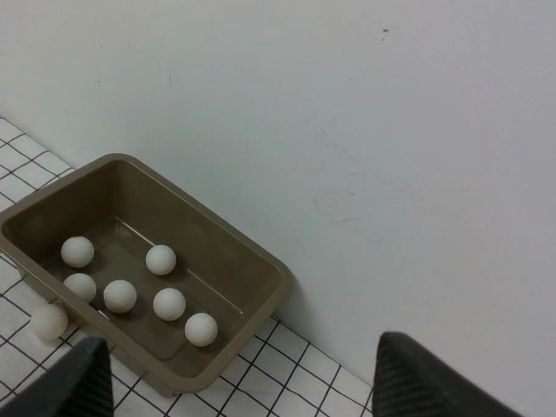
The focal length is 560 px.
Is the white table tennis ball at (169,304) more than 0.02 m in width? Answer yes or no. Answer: Yes
